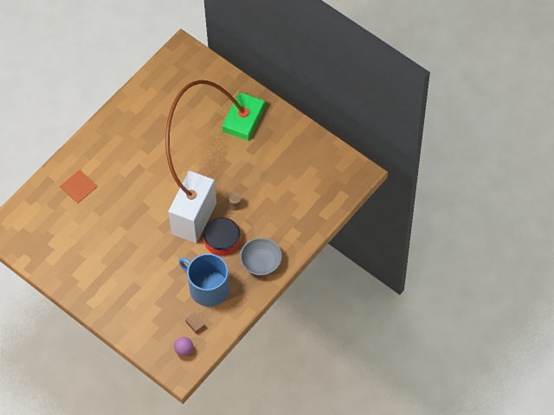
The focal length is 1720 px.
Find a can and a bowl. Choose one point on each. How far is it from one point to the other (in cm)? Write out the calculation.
Can: pixel (222, 236), depth: about 394.0 cm
Bowl: pixel (260, 256), depth: about 394.9 cm
Gap in the image plane: about 10.0 cm
Depth gap = 394.9 - 394.0 = 0.9 cm
Total distance = sqrt(gap in the image plane^2 + depth gap^2) = sqrt(10.0^2 + 0.9^2) = 10.0 cm
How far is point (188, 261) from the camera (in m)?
3.865
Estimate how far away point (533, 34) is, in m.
5.236
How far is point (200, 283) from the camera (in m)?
3.920
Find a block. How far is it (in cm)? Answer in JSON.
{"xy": [195, 322], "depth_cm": 385.8}
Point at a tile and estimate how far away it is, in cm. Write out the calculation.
Position in the image: (78, 186)
Edges: (69, 195), (87, 177)
Apparent size = sqrt((87 - 69)^2 + (195 - 177)^2) = 25 px
True size: about 6.0 cm
Depth = focal length * true size / apparent size = 1720 * 6.0 / 25 = 412.8 cm
